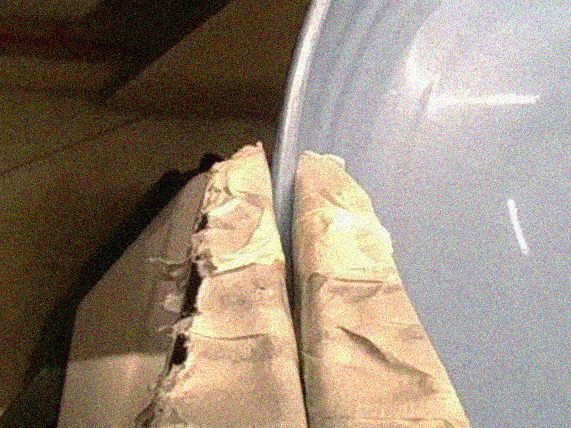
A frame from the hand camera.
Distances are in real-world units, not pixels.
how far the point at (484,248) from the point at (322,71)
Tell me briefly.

5.3 centimetres or so.

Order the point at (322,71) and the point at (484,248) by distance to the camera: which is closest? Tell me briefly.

The point at (322,71), by the look of it.

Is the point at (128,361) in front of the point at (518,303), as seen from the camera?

No

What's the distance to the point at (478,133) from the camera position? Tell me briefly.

Looks like 16.4 centimetres.

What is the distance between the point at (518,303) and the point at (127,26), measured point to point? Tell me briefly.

About 69.0 centimetres.

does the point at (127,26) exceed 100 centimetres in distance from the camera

No

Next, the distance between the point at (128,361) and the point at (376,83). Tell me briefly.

Around 50.5 centimetres, point to point.

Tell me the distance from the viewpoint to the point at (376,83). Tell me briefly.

Looks like 15.1 centimetres.

